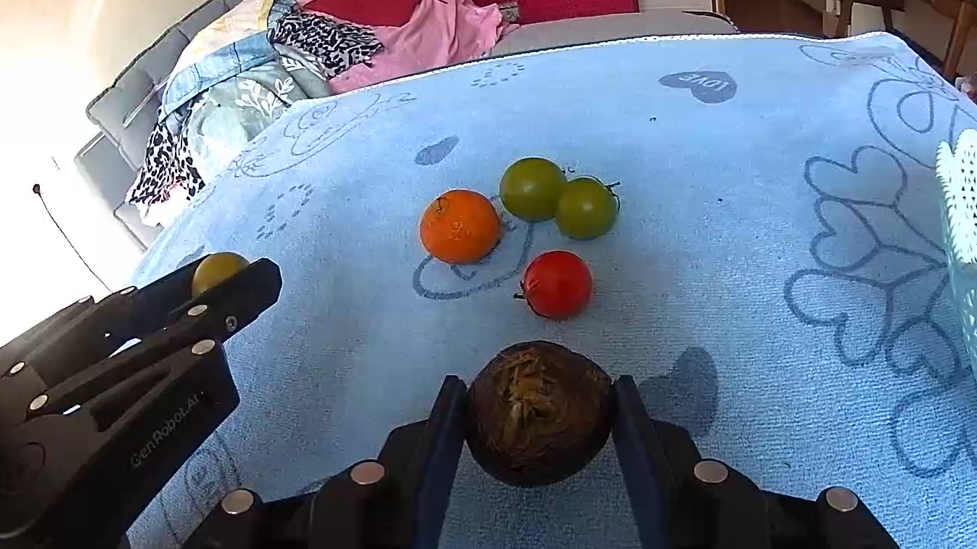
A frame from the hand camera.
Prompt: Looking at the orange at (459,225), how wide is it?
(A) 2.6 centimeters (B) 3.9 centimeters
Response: B

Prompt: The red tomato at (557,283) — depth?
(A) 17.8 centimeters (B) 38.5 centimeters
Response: A

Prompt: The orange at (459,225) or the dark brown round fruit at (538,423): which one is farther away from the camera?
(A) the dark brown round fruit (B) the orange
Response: B

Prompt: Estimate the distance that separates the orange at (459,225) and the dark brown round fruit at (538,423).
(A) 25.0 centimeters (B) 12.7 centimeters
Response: B

